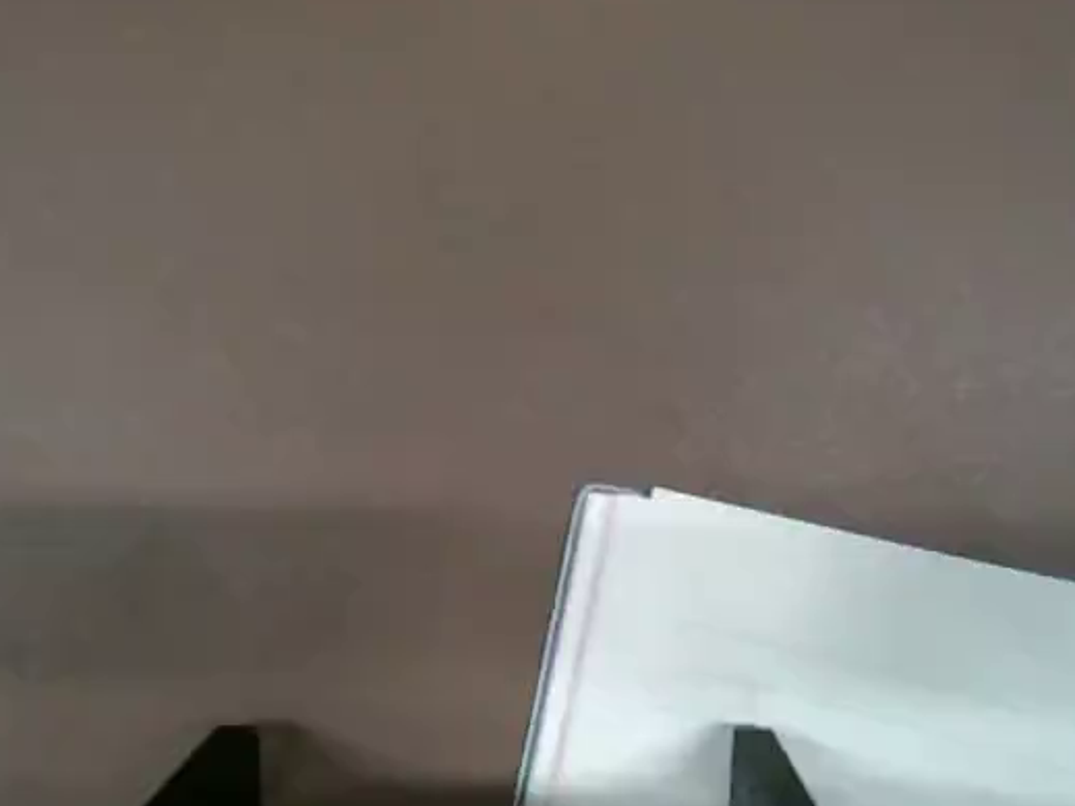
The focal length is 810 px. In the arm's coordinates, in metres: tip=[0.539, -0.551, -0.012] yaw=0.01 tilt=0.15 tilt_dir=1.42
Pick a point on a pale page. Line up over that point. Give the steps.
Pale page: at (870, 653)
Where the gripper would land: (499, 740)
Error right in the picture: about 0.065 m
Error up in the picture: about 0.020 m
Picture right, in the arm's axes = (cos(yaw), sin(yaw)) = (cos(0.01), sin(0.01)) = (1.000, 0.010)
Picture up, in the arm's axes = (-sin(yaw), cos(yaw)) = (-0.010, 1.000)
Move = error right * picture right + error up * picture up = 0.065 * (1.000, 0.010) + 0.020 * (-0.010, 1.000) = (0.065, 0.021) m
Goal = tip + move = (0.539, -0.551) + (0.065, 0.021) = (0.604, -0.530) m
Length of the move = sqrt(0.065^2 + 0.021^2) = 0.068 m
Lined up already (within 0.02 m)? 0.068 >= 0.02, so no
